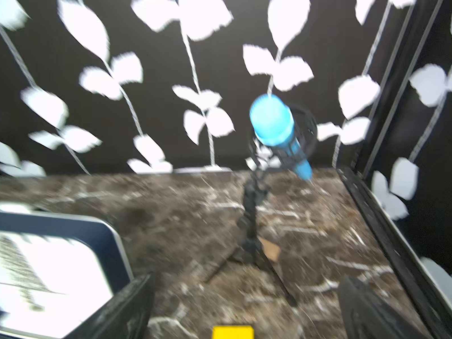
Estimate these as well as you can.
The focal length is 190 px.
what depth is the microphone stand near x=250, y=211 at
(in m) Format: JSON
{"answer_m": 0.264}

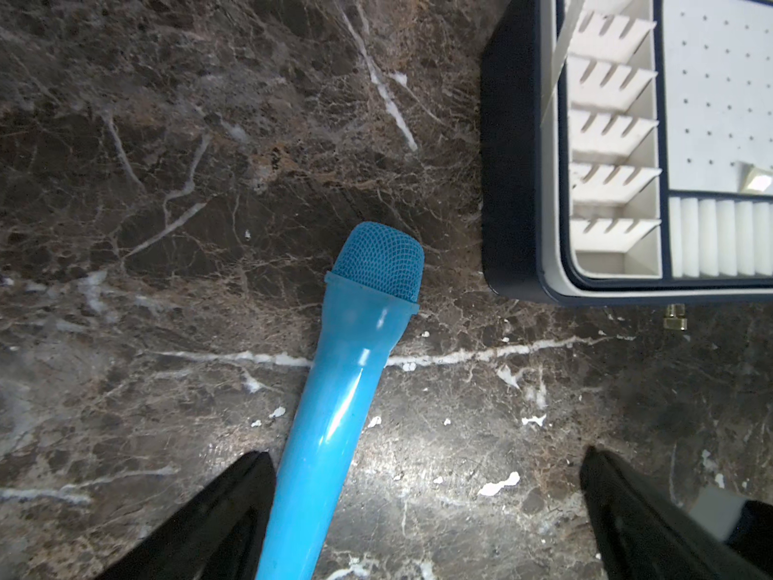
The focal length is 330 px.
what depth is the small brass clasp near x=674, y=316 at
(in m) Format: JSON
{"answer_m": 0.248}

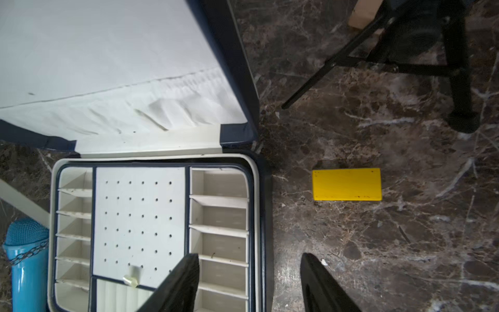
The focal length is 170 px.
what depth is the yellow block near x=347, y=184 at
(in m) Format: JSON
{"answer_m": 0.169}

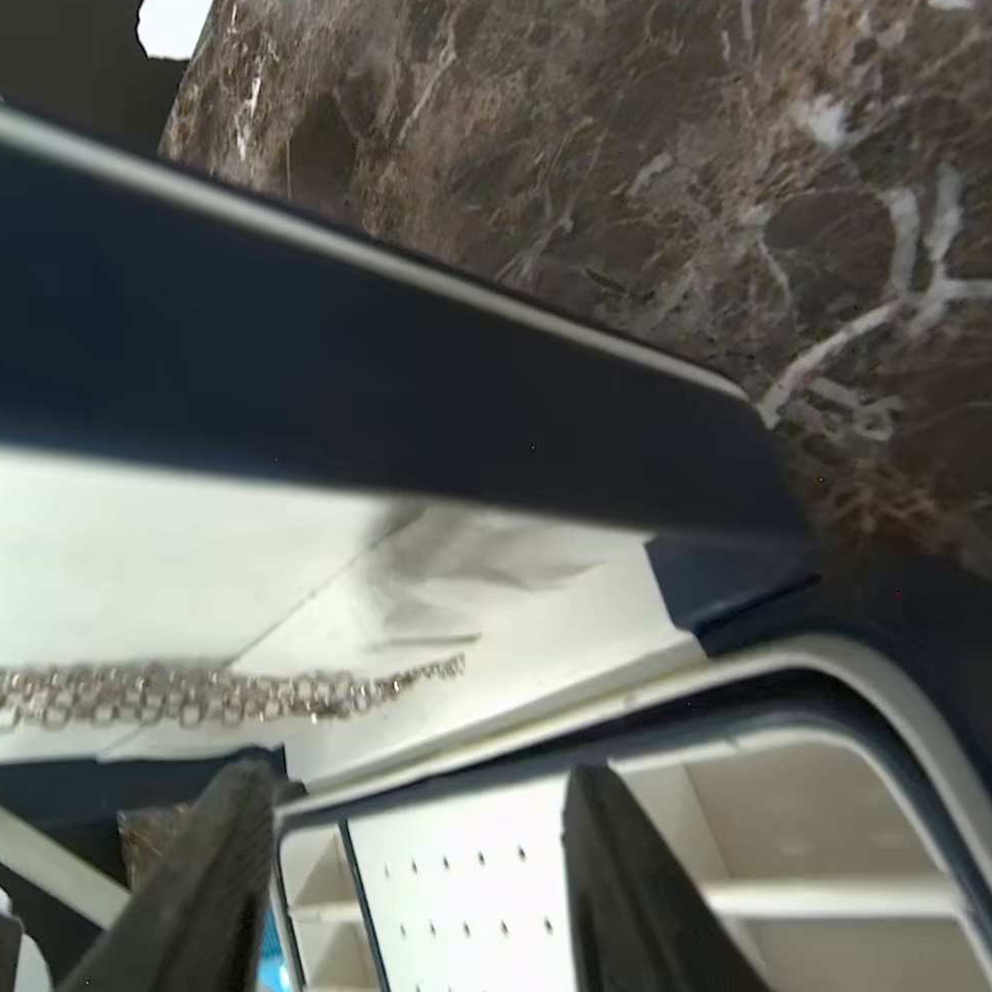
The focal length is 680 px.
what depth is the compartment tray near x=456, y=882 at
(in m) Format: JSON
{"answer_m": 0.175}

